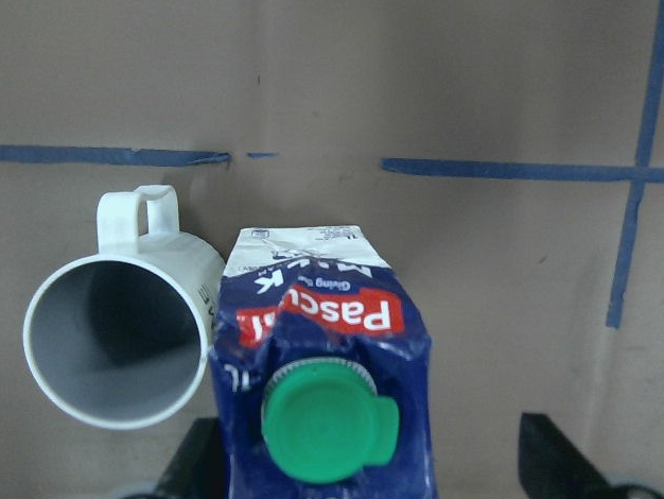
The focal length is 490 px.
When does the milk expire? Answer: I can't tell the expiry date from this photo.
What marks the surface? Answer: Strips of blue tape
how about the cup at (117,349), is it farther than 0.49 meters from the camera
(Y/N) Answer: N.
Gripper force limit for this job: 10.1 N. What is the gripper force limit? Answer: 10.1 N
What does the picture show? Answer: A white mug lies on its side next to a blue Pascual milk carton with a green cap, on a brownish surface marked with blue tape.
